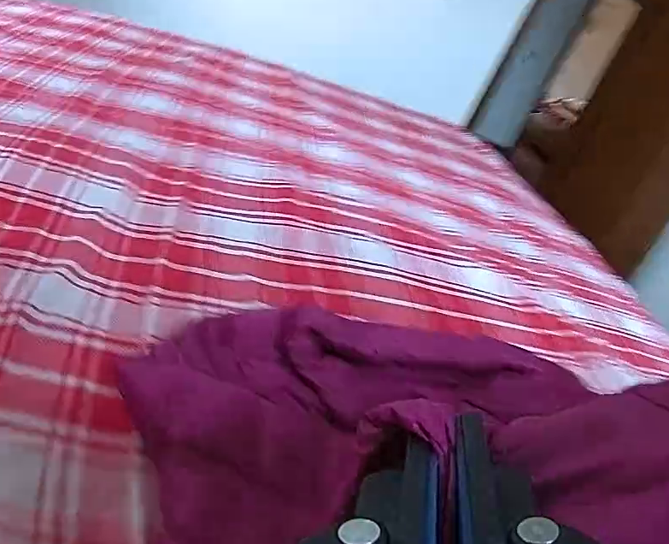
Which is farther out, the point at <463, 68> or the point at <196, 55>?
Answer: The point at <463, 68>, by depth.
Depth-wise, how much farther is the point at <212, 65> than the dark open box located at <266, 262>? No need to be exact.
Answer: I'd need a view that shows the dark open box, and this one doesn't.
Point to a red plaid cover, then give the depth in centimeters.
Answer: <92, 233>, 47 cm
